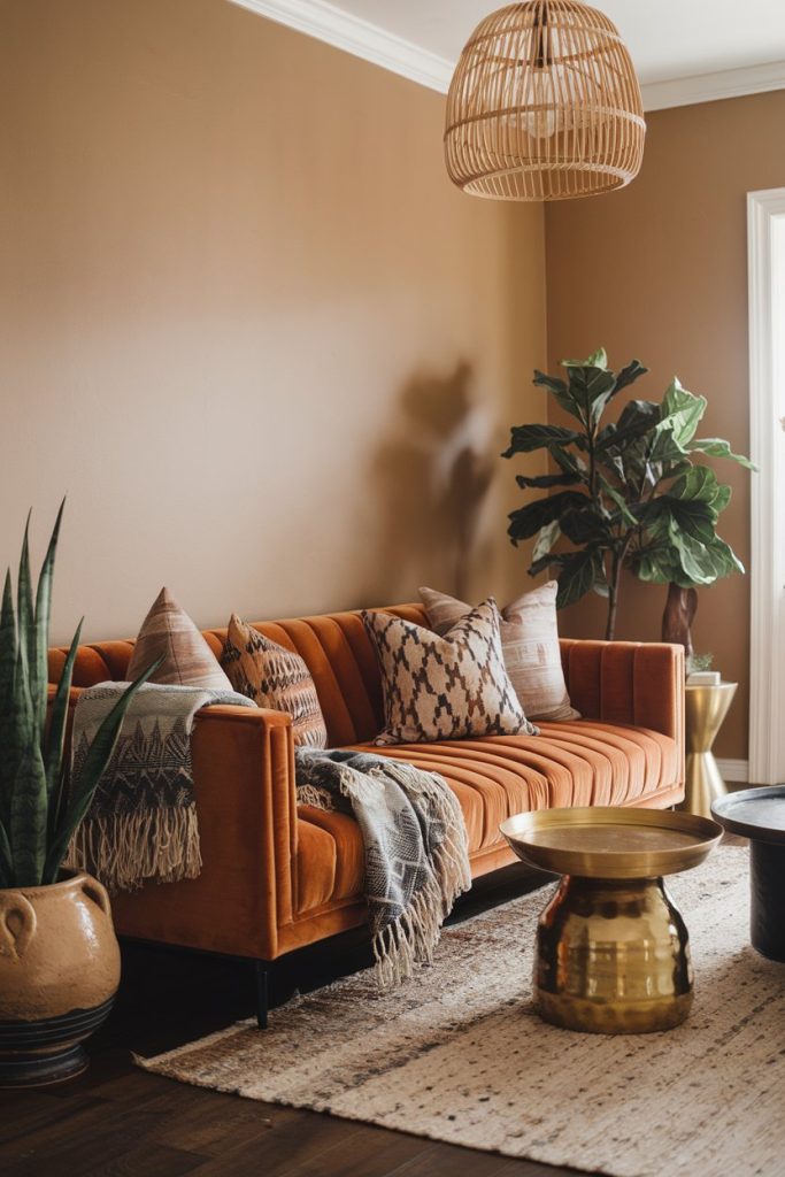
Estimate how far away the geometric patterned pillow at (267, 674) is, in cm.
358.8
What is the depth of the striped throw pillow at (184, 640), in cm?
330.9
